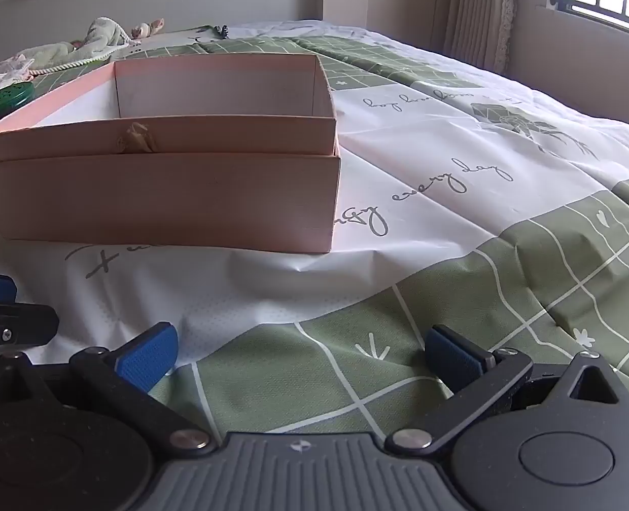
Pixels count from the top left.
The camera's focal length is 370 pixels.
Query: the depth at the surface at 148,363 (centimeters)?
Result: It's roughly 10.5cm from the lens.
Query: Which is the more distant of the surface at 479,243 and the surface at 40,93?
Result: The farther one is the surface at 40,93.
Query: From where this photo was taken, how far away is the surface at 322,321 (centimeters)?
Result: I'd say 16.1cm.
